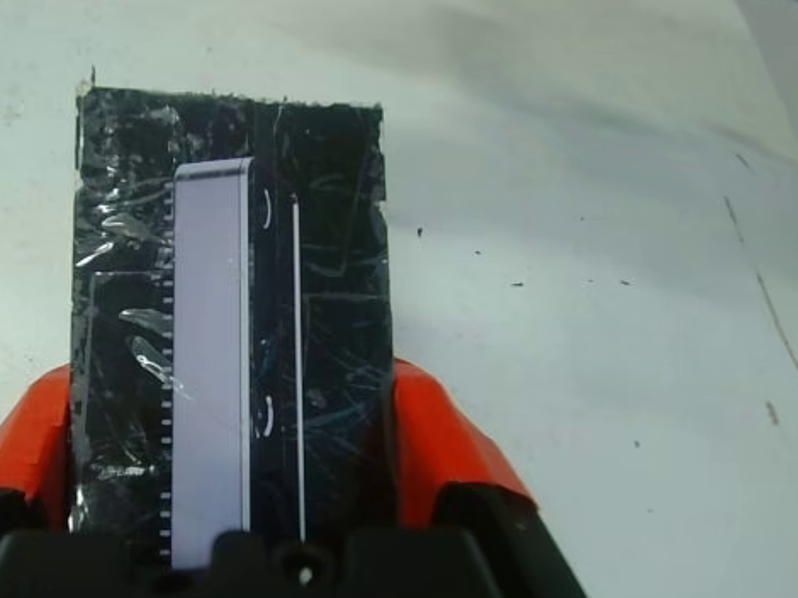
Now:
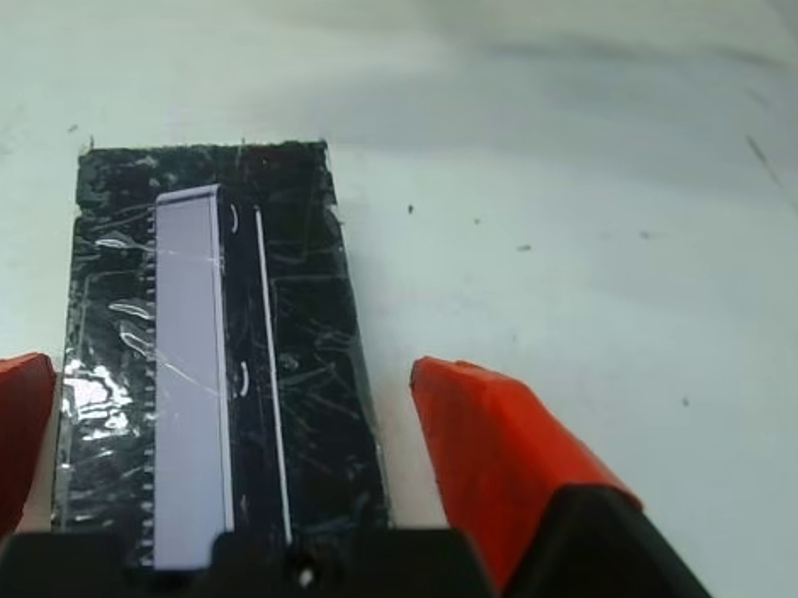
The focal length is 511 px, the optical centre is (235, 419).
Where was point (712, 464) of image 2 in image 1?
[666, 557]
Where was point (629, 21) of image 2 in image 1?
[617, 61]
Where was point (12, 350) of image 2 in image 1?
out of view
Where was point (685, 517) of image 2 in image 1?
out of view
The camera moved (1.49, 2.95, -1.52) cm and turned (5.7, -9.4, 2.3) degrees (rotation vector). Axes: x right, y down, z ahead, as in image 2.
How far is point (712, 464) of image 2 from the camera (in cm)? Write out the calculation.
Match in image 1: (666, 557)
Lens distortion: small
With the camera's turn undone = (666, 557) rotated by (-5.7, 9.4, -2.3) degrees = (863, 621)
Parallax in y = 621 - 464 = 157 px
Pixels from centre = 621 - 419 = 202 px
Depth = (focal length × move down - pixels from centre × move ahead) / parallax = (511 × 2.95 - 202 × (-1.52)) / 157 = (1507.45 - (-307.04)) / 157 = 1814.49 / 157 = 11.6 cm
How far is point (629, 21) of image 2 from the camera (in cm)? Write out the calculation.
Match in image 1: (617, 61)
Lens distortion: too large to triangulate
Depth by eye ≈ 18.0 cm
